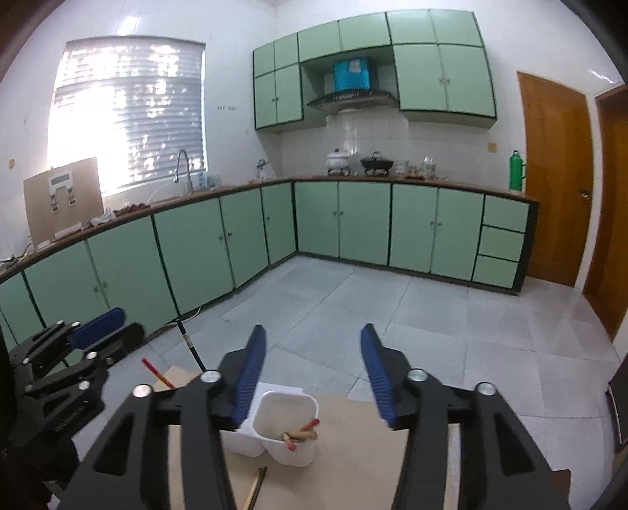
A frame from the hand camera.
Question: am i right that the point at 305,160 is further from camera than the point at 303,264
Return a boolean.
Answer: True

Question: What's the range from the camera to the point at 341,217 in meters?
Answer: Roughly 2.11 meters

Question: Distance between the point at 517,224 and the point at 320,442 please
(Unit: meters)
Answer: Roughly 1.87 meters

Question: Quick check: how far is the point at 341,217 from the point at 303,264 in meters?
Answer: Roughly 0.56 meters

